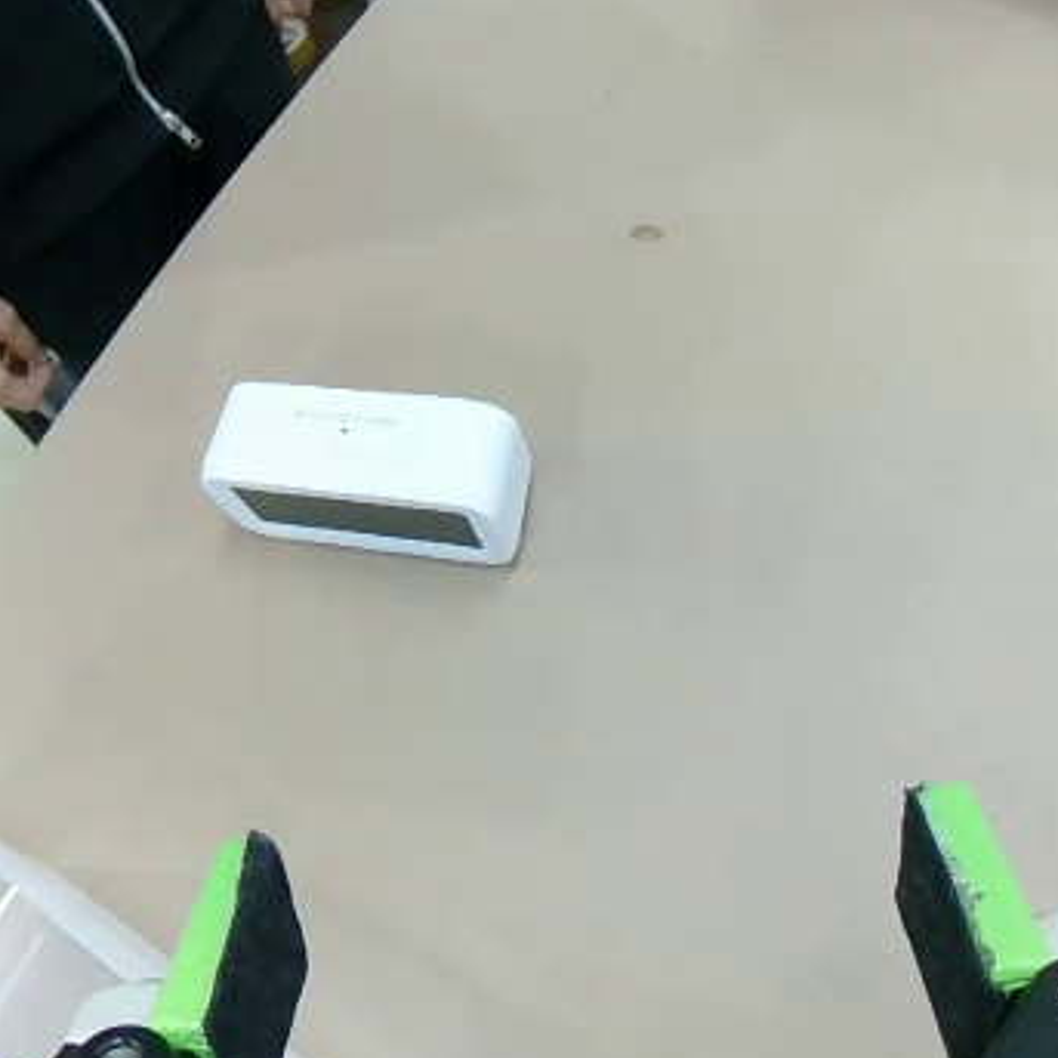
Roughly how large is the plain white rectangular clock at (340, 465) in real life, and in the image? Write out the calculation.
Real size ≈ 13.9 cm
Opposite edges: (207, 449), (525, 487)
Apparent size = sqrt((525 - 207)^2 + (487 - 449)^2) = 320 px
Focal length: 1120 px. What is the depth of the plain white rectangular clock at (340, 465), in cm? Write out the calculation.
Depth = focal length * real size / apparent size = 1120 * 13.9 / 320 = 48.6 cm
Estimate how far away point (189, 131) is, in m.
0.693
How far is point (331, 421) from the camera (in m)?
0.461
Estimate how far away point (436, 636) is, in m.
0.495
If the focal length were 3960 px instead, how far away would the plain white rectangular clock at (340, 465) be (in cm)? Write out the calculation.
Depth = focal length * real size / apparent size = 3960 * 13.9 / 320 = 172.0 cm
